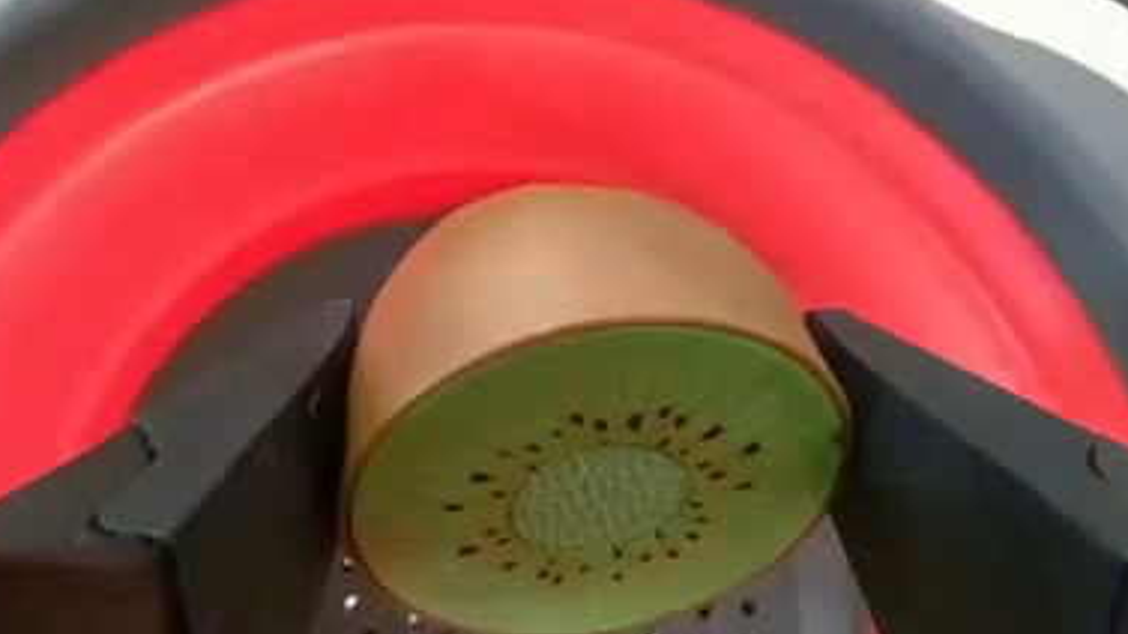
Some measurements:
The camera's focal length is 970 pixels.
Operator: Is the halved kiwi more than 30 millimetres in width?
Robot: yes
